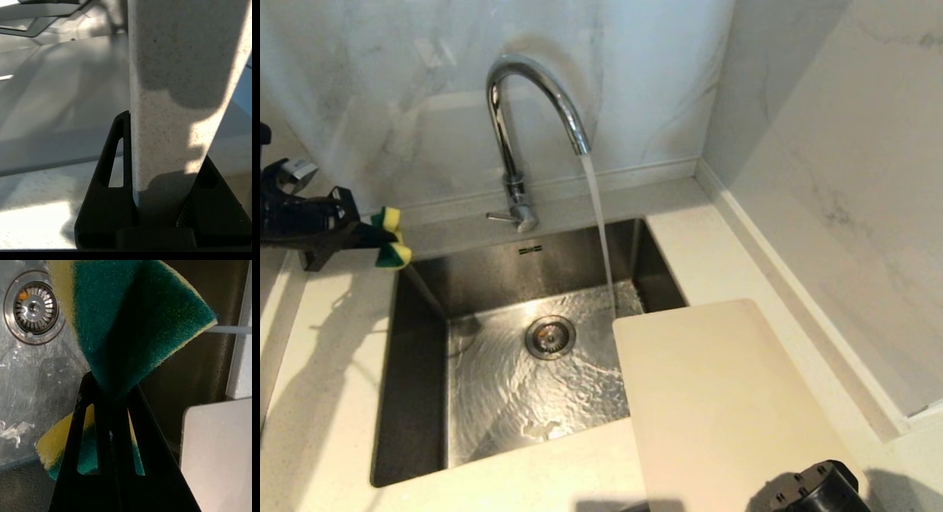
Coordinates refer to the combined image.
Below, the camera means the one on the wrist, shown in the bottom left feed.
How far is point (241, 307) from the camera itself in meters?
0.51

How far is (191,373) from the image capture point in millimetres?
577

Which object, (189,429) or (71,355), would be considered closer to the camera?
(189,429)

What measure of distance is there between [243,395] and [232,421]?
0.05m

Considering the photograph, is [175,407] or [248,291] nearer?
[248,291]

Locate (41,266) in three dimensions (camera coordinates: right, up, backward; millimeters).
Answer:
(-132, 187, -473)

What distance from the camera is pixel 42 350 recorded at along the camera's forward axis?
0.51m

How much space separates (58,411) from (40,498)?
0.16m

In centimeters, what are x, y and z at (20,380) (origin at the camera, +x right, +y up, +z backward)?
(-17.2, 0.8, -48.9)

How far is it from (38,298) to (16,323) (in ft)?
0.18

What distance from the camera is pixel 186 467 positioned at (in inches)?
18.66

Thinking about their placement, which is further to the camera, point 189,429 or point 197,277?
point 197,277

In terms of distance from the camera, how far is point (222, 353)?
0.54m

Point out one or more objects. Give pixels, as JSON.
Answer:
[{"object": "folded green-and-yellow sponge", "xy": [128, 308]}]

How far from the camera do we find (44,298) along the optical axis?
49.1 cm

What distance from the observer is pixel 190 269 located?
1.805ft

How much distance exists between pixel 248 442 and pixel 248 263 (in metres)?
0.31

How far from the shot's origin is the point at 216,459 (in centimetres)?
53.3
